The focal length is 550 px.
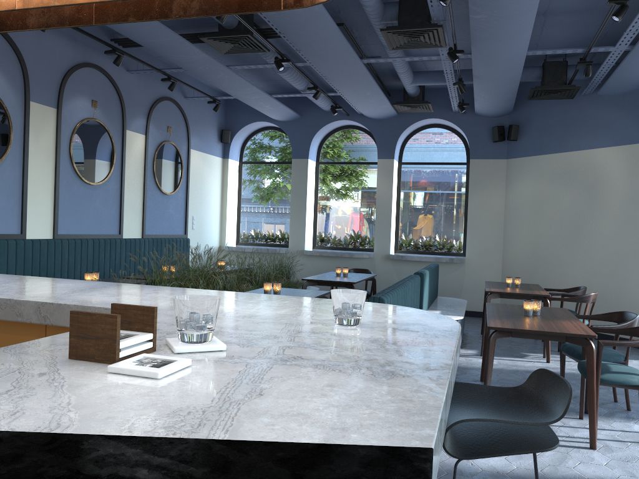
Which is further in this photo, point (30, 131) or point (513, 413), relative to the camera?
point (30, 131)

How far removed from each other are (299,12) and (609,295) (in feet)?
18.5

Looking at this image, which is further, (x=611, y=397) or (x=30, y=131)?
(x=30, y=131)

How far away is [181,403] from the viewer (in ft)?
2.89

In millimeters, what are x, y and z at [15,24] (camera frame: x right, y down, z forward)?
(-1329, -939, 2417)

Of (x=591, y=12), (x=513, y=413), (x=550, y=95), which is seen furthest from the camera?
(x=550, y=95)

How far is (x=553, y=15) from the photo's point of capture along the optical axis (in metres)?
6.25

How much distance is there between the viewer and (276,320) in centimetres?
170

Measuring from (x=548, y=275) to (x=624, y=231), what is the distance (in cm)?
136

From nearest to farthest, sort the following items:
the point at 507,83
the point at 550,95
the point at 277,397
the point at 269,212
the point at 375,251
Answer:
the point at 277,397
the point at 507,83
the point at 550,95
the point at 375,251
the point at 269,212

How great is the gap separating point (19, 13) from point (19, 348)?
1834 millimetres

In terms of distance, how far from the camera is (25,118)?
605cm

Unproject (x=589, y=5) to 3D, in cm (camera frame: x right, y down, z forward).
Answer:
(289, -251, 593)

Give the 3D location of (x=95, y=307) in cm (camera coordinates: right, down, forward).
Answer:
(-75, 23, 185)

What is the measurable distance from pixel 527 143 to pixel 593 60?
1570mm

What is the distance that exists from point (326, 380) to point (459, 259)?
28.0ft

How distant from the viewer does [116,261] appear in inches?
298

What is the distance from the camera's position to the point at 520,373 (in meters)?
5.64

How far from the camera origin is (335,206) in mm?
10601

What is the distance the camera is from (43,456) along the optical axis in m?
0.85

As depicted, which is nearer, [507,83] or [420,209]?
[507,83]

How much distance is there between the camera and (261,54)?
703 cm

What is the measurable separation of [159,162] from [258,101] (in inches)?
71.8
